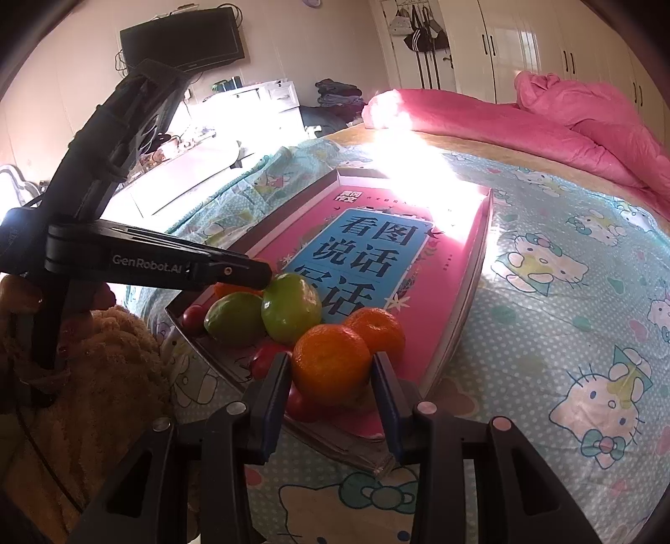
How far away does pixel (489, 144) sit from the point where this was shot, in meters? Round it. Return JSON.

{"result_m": 0.46}

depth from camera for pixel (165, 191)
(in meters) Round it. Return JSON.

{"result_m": 0.91}

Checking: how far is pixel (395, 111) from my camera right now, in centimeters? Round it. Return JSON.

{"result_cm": 65}

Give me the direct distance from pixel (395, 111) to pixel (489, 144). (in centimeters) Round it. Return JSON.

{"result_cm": 34}

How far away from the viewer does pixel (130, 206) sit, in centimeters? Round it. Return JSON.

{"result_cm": 80}

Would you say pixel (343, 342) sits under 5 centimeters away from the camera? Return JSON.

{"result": false}

